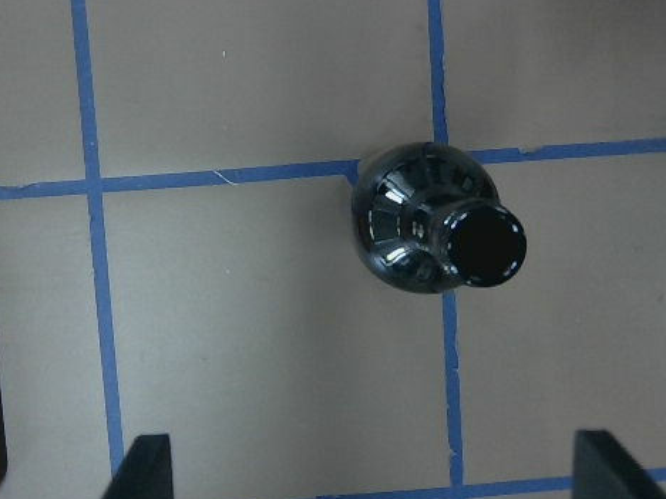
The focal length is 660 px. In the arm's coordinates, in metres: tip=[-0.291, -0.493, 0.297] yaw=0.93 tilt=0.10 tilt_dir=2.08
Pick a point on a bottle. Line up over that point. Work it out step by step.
Bottle: pixel (434, 231)
Where the gripper would land: (321, 283)
Error right in the image ≈ 0.031 m
Error up in the image ≈ 0.049 m
Image right, in the arm's axes = (cos(yaw), sin(yaw)) = (cos(0.93), sin(0.93)) = (0.598, 0.802)
Image up, in the arm's axes = (-sin(yaw), cos(yaw)) = (-0.802, 0.598)
Move = error right × image right + error up × image up = 0.031 × (0.598, 0.802) + 0.049 × (-0.802, 0.598) = (-0.021, 0.054) m
New position = tip + move = (-0.291, -0.493) + (-0.021, 0.054) = (-0.312, -0.439) m
Length of the move = √((-0.021)² + 0.054²) = 0.058 m
Lined up to begin with (within 0.02 m)? 0.058 ≥ 0.02, so no
